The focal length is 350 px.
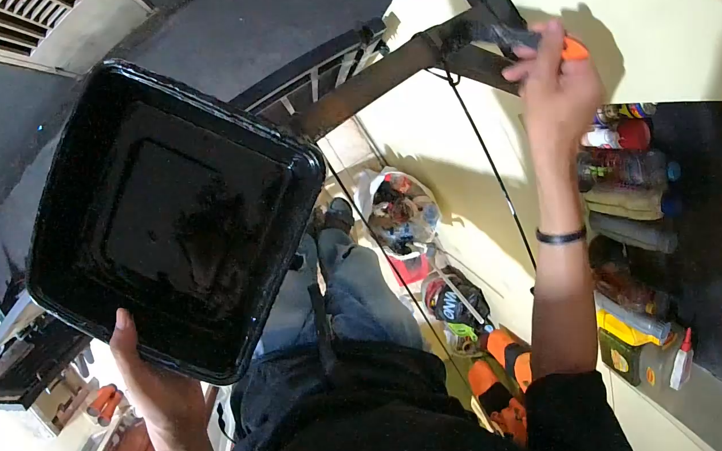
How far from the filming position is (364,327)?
0.560m

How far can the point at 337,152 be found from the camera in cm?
219.1

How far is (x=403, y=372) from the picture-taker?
45.1cm

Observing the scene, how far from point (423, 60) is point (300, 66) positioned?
0.446 m

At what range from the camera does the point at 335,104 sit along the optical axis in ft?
1.242

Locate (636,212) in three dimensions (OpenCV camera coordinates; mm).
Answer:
(524, -22, 520)

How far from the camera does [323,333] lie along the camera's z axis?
519mm

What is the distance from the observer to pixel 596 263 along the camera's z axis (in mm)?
651

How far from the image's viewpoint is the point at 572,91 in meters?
0.247

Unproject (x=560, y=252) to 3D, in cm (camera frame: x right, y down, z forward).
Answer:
(19.2, 2.7, 30.0)

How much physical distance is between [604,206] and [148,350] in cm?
75.8

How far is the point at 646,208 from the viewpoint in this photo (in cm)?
48.7

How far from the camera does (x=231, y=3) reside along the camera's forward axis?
1.756m

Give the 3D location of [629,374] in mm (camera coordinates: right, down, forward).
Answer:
(680, 381, 636)
